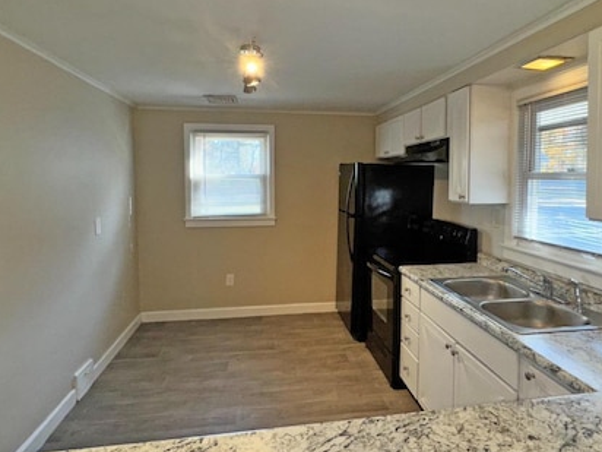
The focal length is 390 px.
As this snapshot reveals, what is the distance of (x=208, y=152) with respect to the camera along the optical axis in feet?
14.0

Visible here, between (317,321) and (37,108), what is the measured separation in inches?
123

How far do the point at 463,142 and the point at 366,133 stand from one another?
6.60 feet

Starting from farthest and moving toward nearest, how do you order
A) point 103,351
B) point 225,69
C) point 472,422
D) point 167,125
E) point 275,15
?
point 167,125 > point 103,351 > point 225,69 > point 275,15 > point 472,422

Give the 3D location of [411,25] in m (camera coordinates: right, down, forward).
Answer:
(0.56, -1.02, 1.84)

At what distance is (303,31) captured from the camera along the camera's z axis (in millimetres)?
1951

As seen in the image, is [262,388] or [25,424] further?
[262,388]

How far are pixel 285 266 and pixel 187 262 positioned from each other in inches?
42.6

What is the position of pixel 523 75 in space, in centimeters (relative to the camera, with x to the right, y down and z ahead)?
(135, -91, 216)

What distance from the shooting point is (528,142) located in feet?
7.80

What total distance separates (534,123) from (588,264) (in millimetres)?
939

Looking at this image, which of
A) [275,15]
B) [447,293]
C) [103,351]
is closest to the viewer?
[275,15]

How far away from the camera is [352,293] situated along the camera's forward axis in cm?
375

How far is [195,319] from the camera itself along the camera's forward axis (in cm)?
441

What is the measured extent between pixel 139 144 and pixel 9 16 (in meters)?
2.29

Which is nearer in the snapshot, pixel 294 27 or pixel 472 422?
pixel 472 422

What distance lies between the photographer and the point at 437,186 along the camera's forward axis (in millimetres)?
3491

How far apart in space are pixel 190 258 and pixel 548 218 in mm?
3478

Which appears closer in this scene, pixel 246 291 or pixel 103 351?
pixel 103 351

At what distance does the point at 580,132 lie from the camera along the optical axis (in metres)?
1.98

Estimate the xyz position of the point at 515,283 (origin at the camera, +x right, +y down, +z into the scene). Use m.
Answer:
(1.34, 0.35, 2.35)

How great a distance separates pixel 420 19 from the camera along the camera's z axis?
1.77m

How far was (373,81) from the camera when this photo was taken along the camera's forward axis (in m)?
2.95
